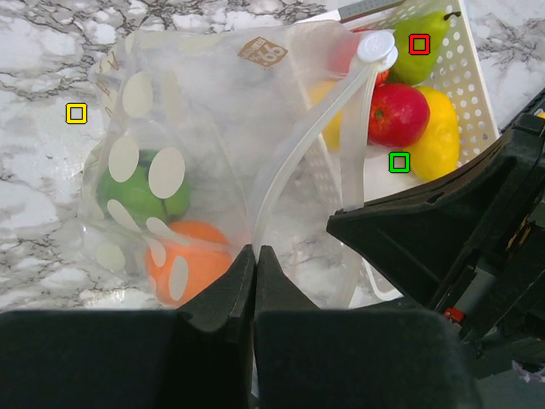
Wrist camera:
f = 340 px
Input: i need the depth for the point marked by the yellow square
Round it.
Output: About 35 centimeters from the camera.
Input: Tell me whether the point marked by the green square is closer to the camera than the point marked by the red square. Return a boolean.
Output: False
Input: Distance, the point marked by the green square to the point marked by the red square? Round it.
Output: Roughly 14 centimeters in a straight line.
